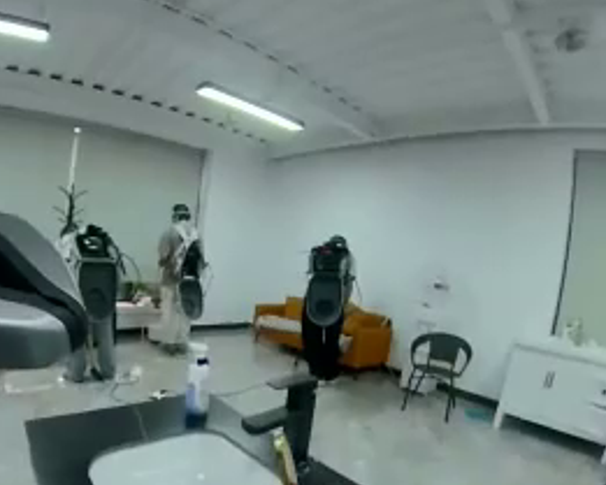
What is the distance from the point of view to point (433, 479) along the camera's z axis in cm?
164.9

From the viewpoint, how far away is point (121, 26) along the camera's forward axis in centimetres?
238.7

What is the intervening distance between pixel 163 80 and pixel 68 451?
3588mm

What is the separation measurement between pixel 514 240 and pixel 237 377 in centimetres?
280.4

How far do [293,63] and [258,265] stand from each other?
8.978 ft

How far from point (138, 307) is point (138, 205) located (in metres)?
1.205

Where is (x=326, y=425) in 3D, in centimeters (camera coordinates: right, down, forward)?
(16.4, 125.7, 219.1)

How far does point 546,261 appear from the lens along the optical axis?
8.939ft

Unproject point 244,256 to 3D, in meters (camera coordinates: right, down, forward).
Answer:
(-0.786, 0.179, 4.734)

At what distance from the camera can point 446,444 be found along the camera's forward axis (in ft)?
6.777

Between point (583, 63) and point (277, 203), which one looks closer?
point (583, 63)

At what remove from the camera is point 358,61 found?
2.711 m

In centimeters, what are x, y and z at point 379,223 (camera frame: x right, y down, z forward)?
(82.3, -21.1, 377.5)

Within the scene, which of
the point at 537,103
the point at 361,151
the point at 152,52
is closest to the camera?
the point at 537,103

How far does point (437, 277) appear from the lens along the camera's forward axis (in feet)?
10.575

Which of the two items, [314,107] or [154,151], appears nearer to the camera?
[314,107]

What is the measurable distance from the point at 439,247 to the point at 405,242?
37.1cm

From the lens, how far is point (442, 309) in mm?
3228

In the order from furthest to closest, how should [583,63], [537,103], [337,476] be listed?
[537,103] > [583,63] > [337,476]

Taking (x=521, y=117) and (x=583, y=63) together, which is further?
(x=521, y=117)

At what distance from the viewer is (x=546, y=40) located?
1908mm

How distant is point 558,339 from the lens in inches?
99.67

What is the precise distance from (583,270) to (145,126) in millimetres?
4676
